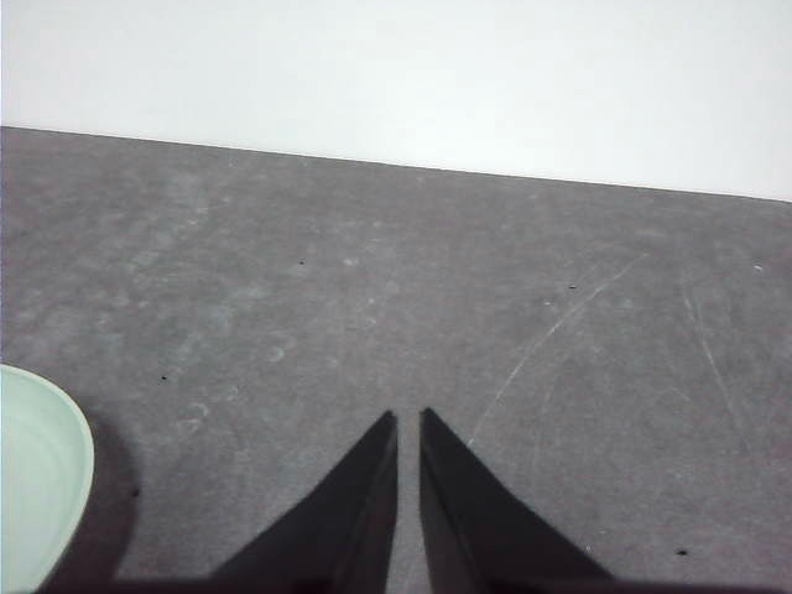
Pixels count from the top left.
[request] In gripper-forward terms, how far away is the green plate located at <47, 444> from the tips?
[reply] 11.5 cm more.
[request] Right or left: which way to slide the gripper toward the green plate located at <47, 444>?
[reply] Going by the photo, left.
